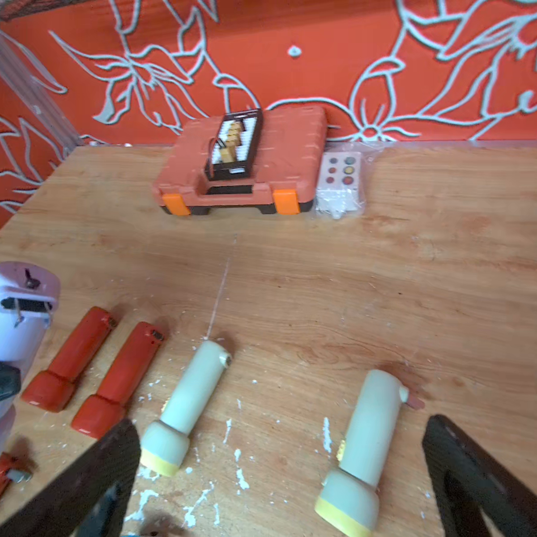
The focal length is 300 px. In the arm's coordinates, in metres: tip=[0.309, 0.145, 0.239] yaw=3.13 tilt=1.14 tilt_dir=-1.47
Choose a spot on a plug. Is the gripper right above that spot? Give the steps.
Plug: pixel (26, 309)
Going straight down, the gripper lands at: (334, 481)
Offset right in the image: about -0.165 m
Offset up in the image: about 0.069 m
Image right, in the arm's axes = (cos(yaw), sin(yaw)) = (cos(3.13), sin(3.13)) = (-1.000, 0.012)
Image up, in the arm's axes = (-sin(yaw), cos(yaw)) = (-0.012, -1.000)
Move = offset right * image right + offset up * image up = -0.165 * (-1.000, 0.012) + 0.069 * (-0.012, -1.000) = (0.164, -0.071) m
New position = tip + move = (0.309, 0.145) + (0.164, -0.071) = (0.473, 0.074) m
Length of the move = sqrt(0.164^2 + (-0.071)^2) = 0.179 m
Lined up (within 0.02 m)? 0.179 >= 0.02, so no
